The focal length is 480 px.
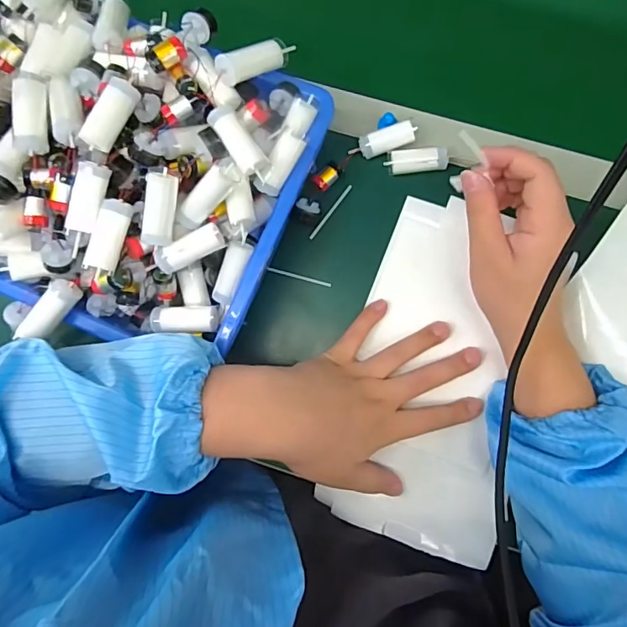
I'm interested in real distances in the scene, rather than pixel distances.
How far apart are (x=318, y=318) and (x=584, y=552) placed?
0.250 m

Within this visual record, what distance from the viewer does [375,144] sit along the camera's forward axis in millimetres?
403

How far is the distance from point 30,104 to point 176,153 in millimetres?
100

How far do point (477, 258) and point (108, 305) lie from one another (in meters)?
0.280

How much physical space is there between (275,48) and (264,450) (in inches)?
11.07

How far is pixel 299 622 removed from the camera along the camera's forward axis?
9.51 inches

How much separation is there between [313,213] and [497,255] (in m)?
0.160

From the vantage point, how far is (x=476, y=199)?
1.064ft

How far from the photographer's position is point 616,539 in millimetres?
298

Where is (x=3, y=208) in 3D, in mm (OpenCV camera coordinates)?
(-210, -74, 340)

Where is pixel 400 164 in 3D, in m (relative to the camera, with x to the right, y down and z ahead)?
(0.077, -0.131, 0.404)

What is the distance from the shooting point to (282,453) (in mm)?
317

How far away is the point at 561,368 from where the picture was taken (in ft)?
1.093

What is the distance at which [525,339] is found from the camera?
0.273 m

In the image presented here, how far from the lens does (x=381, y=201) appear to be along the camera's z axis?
41.2 cm

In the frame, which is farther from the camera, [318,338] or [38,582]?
[318,338]

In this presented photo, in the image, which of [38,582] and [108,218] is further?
[108,218]

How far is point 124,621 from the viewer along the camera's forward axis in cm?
22.7

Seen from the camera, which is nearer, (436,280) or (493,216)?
(493,216)

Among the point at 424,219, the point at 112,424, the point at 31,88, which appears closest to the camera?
the point at 112,424

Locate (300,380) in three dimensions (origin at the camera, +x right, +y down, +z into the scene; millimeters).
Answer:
(-8, 43, 327)

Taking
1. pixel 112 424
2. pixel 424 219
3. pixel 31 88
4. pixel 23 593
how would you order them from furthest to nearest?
pixel 424 219, pixel 31 88, pixel 112 424, pixel 23 593

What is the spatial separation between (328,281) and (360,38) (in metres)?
0.311
